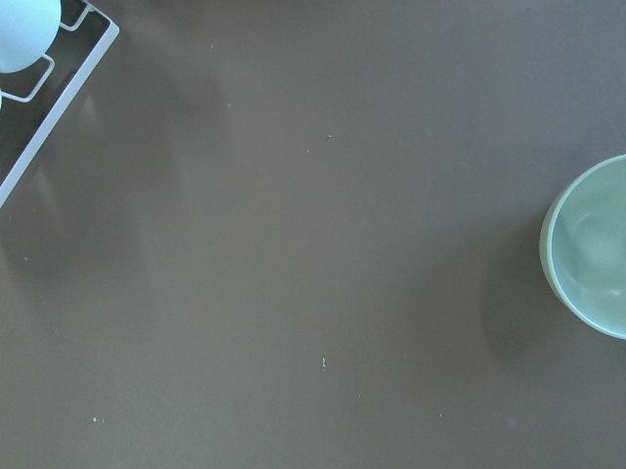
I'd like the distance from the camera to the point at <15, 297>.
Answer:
39.9 centimetres
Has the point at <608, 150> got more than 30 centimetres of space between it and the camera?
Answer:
yes
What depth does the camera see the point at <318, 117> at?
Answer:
38.7 centimetres
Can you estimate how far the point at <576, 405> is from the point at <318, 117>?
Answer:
32.7 centimetres
